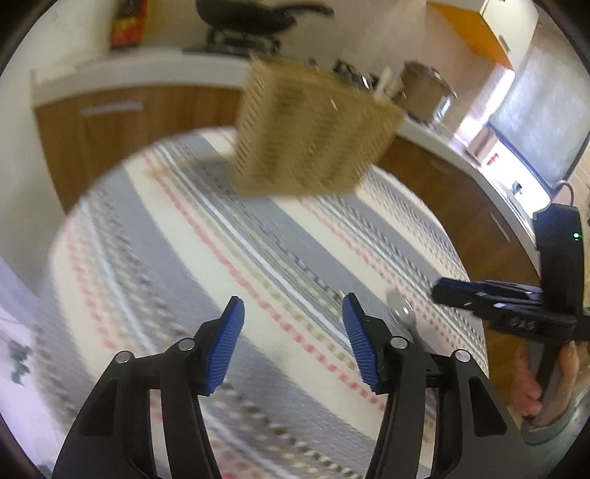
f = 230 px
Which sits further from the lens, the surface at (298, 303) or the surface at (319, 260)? Probably the surface at (319, 260).
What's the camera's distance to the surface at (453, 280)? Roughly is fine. The surface at (453, 280) sits about 7 inches away.
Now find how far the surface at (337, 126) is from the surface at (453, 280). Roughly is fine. Close to 8 inches.
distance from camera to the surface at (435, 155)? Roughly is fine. Maybe 24 inches.
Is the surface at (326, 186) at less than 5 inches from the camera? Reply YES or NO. NO
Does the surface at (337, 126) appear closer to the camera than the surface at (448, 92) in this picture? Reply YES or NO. YES
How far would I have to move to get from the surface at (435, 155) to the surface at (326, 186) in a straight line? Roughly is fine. ~23 inches
